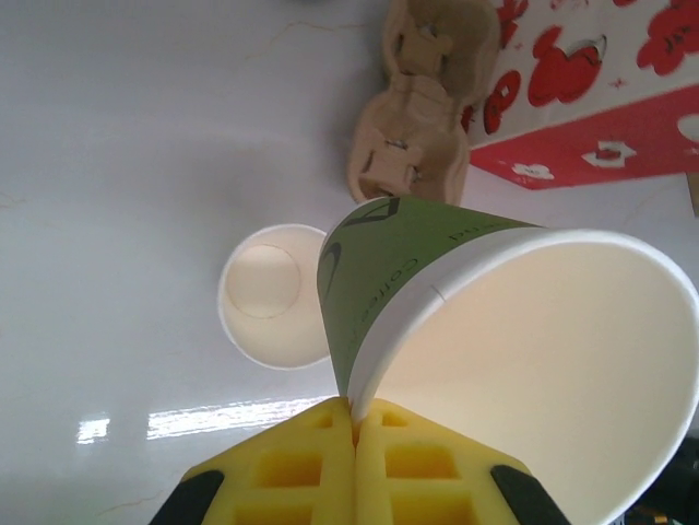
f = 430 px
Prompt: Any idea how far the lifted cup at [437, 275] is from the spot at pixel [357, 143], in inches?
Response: About 10.6 inches apart.

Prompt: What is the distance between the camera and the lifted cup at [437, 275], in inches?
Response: Its depth is about 3.1 inches.

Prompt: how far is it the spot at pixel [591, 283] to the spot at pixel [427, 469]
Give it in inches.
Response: Roughly 2.7 inches in a straight line.

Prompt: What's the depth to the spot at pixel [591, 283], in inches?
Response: The camera is 4.3 inches from the spot at pixel [591, 283].

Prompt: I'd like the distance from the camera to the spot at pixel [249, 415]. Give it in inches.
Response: 14.1 inches or so.

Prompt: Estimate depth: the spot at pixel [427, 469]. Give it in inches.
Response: Approximately 2.8 inches.

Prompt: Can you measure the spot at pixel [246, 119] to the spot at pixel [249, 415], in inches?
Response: Approximately 9.5 inches.

